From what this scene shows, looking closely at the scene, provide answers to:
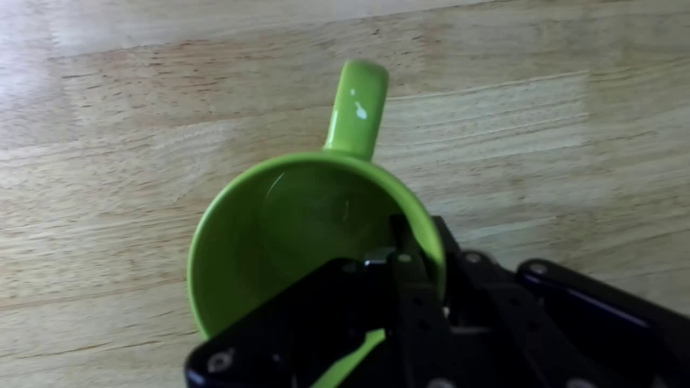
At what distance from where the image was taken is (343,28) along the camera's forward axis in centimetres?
25.5

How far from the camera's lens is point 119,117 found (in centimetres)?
25.7

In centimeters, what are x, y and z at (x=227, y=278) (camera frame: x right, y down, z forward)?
(-5.2, 3.6, 17.1)

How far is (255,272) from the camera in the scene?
19.4 centimetres

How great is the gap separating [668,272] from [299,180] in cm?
30.9

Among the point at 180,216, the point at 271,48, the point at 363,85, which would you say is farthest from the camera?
the point at 180,216

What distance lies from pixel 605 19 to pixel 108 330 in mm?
411

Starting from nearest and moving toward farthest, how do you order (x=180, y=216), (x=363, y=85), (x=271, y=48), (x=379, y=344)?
(x=379, y=344) < (x=363, y=85) < (x=271, y=48) < (x=180, y=216)

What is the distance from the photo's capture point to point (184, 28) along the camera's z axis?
0.248 meters

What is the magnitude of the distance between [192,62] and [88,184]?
0.354 ft

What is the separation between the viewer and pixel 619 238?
0.305 metres

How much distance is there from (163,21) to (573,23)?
26.6cm

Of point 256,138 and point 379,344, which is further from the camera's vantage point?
point 256,138

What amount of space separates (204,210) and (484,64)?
0.217 meters

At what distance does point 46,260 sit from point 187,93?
6.08 inches

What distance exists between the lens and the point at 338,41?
0.256 m

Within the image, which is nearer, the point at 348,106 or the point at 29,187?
the point at 348,106

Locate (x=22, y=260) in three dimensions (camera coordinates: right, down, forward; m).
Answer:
(-0.224, 0.044, 0.273)

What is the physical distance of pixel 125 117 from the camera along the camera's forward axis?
25.7 cm

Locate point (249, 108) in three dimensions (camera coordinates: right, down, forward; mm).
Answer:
(-65, -58, 262)

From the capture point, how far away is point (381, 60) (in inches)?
10.28

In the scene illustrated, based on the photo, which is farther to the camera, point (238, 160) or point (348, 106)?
point (238, 160)

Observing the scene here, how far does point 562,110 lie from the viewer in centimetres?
27.8
